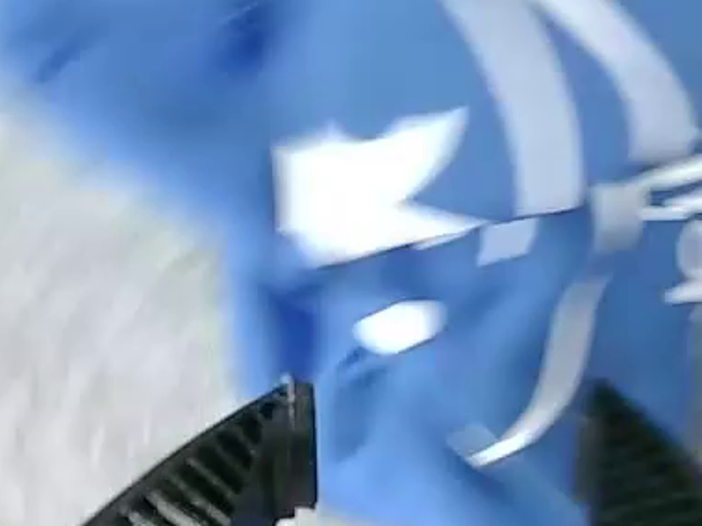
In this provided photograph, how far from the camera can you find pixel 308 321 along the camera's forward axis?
0.201 m

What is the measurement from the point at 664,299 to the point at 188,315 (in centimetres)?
11.9

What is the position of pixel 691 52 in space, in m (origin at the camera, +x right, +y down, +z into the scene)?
(0.074, -0.046, 0.183)

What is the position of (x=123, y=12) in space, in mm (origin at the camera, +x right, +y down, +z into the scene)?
(-47, -52, 177)

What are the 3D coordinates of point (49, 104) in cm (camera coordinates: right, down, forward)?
(-6.6, -3.5, 18.7)

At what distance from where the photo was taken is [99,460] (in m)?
0.231

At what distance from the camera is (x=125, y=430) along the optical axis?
0.228 meters

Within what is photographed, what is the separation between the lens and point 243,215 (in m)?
0.191

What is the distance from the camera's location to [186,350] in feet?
0.720

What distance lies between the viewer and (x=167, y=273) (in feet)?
0.697

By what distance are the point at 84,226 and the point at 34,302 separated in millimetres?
25

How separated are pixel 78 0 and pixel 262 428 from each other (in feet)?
0.352

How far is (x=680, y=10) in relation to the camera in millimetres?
180

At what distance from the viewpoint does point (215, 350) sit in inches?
8.62

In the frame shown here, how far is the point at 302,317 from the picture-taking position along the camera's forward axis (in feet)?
0.658
